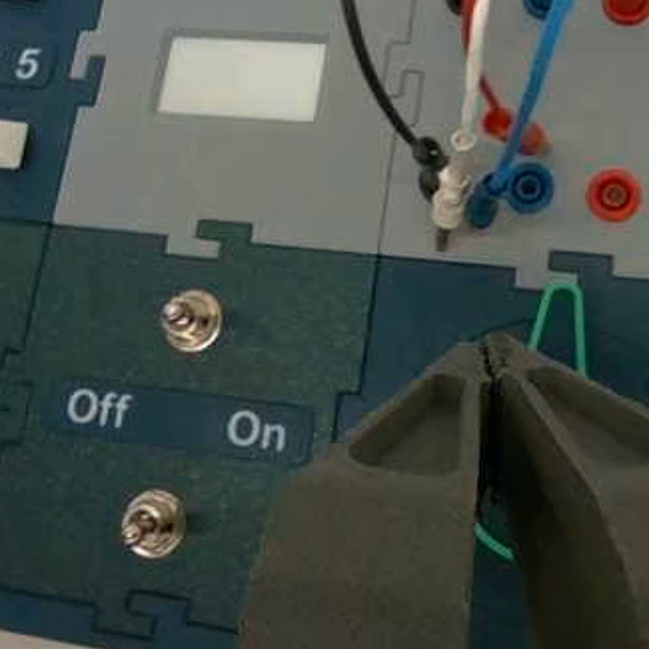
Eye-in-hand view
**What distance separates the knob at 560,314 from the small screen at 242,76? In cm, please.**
I get 11.7 centimetres.

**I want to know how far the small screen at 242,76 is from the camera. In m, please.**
Close to 0.254 metres.

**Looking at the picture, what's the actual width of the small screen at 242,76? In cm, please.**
It measures about 2.5 centimetres.

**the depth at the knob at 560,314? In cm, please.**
I'd say 22.0 centimetres.

